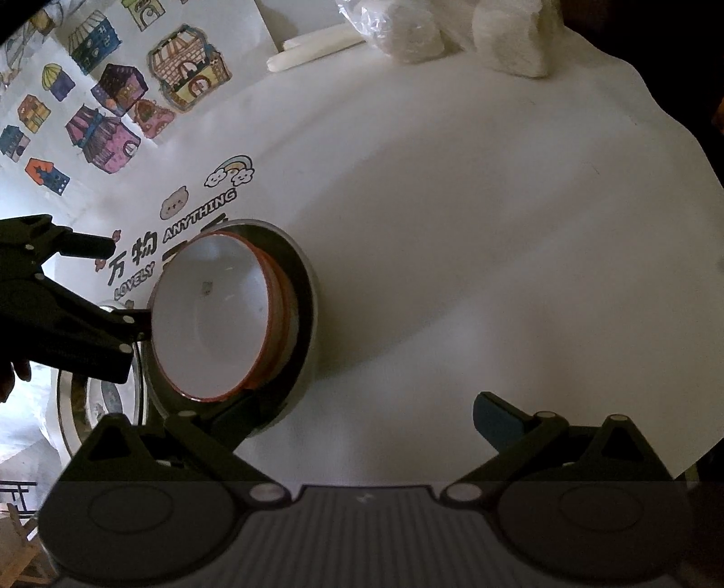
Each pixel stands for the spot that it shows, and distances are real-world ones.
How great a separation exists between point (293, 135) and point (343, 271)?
155 millimetres

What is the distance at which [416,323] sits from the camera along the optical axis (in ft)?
0.666

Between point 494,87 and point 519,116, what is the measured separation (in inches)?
1.76

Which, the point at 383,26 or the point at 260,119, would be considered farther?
the point at 260,119

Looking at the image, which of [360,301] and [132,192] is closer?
[360,301]

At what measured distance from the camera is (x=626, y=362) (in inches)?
6.35

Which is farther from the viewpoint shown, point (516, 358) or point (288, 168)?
point (288, 168)

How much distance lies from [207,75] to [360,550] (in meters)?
0.444

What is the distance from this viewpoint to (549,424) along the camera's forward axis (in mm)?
79

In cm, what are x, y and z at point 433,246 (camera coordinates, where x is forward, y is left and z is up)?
(21.4, -4.3, 4.3)

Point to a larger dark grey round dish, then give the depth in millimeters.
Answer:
(301,316), 162 millimeters

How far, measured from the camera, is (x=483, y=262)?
0.203 m

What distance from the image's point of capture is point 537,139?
215 mm

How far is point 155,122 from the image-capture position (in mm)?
313

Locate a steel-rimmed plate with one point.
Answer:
(68, 407)

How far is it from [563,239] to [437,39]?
23.0 centimetres

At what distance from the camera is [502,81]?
238 mm

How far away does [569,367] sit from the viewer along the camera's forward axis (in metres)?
0.172

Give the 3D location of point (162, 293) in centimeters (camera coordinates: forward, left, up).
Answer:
(17.3, 12.2, 1.1)

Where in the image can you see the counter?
(475, 226)
